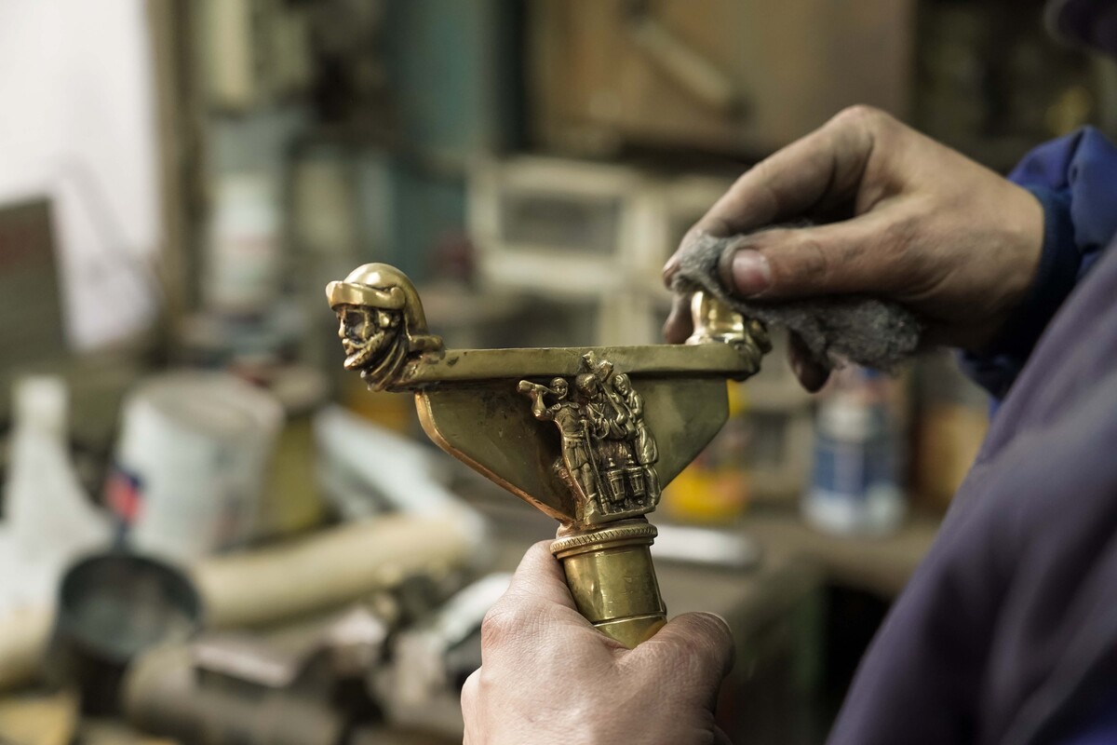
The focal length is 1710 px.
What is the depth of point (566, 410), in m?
0.684
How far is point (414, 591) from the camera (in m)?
1.147
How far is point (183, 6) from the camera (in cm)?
169.1
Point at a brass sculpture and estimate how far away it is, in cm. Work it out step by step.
Pixel: (560, 425)
Edges: (326, 294), (668, 481)
Apparent size = sqrt((668 - 326)^2 + (481 - 294)^2) = 390 px
Actual size: about 15.6 cm
Distance = focal length * actual size / apparent size = 1710 * 15.6 / 390 = 68.4 cm
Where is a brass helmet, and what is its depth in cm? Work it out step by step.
Pixel: (380, 294)
Edges: (331, 281), (425, 317)
Apparent size = sqrt((425 - 331)^2 + (317 - 281)^2) = 101 px
Actual size: about 3.8 cm
Distance = focal length * actual size / apparent size = 1710 * 3.8 / 101 = 64.3 cm
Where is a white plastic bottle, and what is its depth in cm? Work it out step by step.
Pixel: (855, 459)
Edges: (854, 533), (858, 370)
Apparent size = sqrt((858 - 854)^2 + (533 - 370)^2) = 163 px
Actual size: about 14.7 cm
Distance = focal length * actual size / apparent size = 1710 * 14.7 / 163 = 154.2 cm
